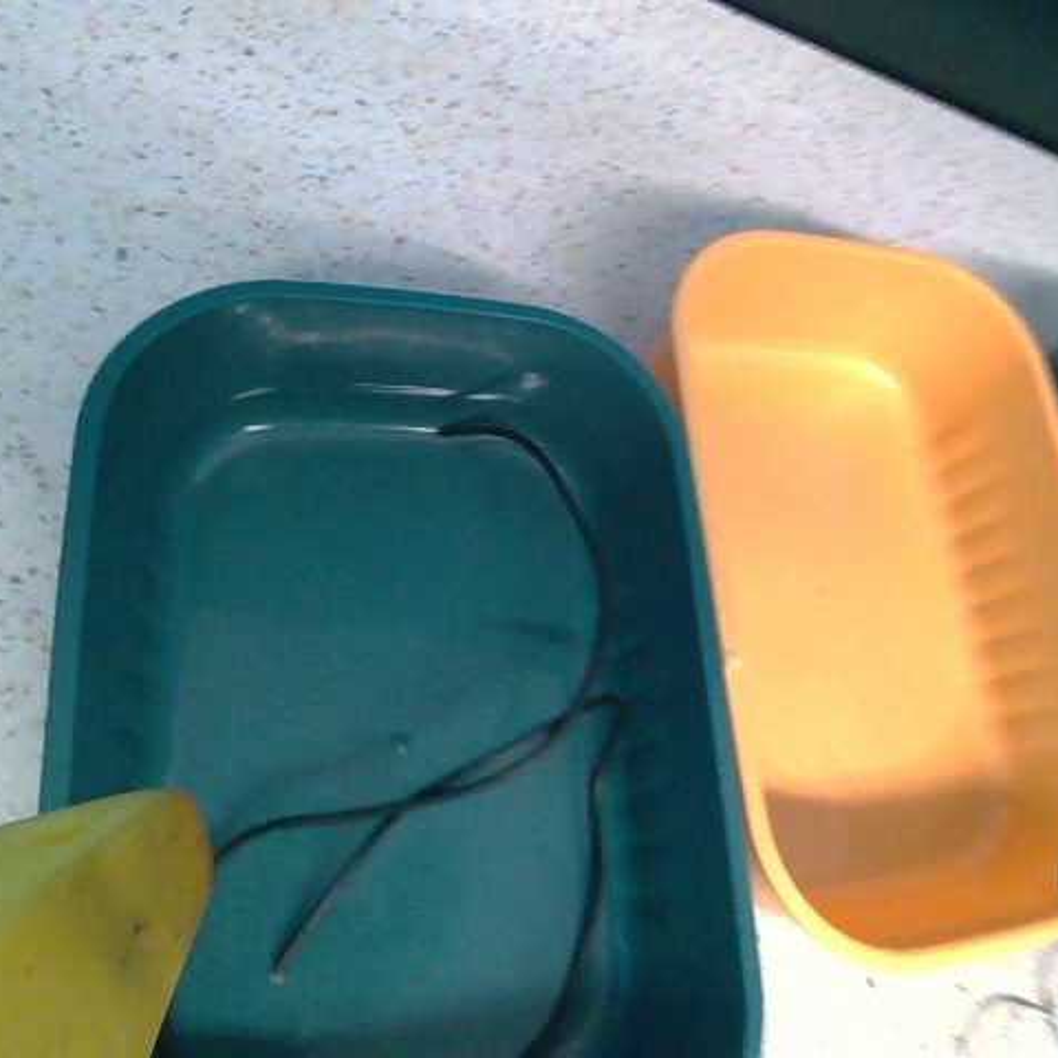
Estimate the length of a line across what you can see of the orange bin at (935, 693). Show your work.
Physical size: about 24.2 cm
Opposite edges: (842, 241), (988, 953)
Size in the image = sqrt((988 - 842)^2 + (953 - 241)^2) = 727 px
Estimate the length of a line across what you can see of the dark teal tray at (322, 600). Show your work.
Physical size: about 16.3 cm
Opposite edges: (54, 671), (717, 671)
Size in the image = 717 - 54 = 663 px
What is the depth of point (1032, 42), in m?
0.449
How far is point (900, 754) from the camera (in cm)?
33.0
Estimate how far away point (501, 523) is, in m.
0.301
